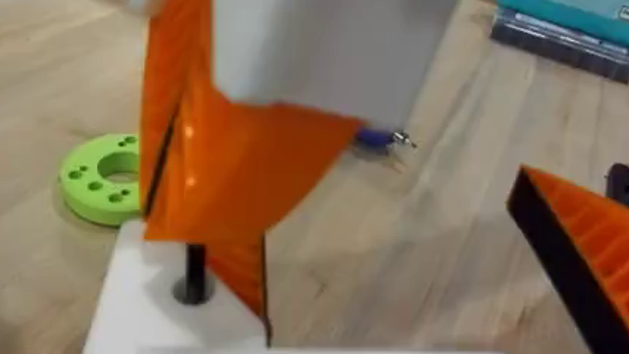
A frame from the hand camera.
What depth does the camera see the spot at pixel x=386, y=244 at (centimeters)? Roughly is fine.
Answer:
Approximately 42 cm.
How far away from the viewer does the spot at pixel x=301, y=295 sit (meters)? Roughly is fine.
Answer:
That's 0.36 m.
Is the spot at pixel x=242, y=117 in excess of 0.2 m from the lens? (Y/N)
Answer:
N.
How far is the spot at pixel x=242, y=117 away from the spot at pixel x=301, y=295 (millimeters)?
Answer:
272 mm
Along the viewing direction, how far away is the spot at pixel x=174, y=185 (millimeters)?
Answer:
About 128 mm from the camera.
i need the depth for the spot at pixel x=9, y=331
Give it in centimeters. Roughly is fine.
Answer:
The spot at pixel x=9, y=331 sits about 29 cm away.
